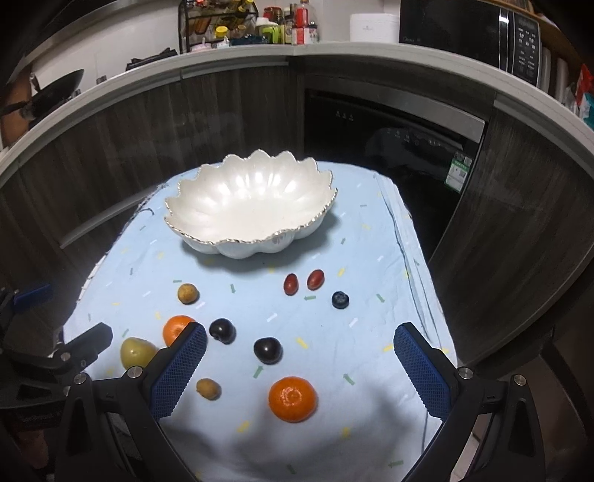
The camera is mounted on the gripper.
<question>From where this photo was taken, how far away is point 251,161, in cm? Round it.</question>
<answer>It's 45 centimeters away.</answer>
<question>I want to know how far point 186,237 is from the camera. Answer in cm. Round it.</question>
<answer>Somewhere near 27 centimeters.</answer>
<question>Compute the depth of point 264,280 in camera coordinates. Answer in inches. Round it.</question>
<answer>Depth: 12 inches.</answer>
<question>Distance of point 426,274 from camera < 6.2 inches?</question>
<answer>nope</answer>
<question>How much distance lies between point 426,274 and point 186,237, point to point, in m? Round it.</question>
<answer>That's roughly 0.33 meters.</answer>
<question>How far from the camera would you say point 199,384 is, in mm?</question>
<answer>It's about 190 millimeters away.</answer>
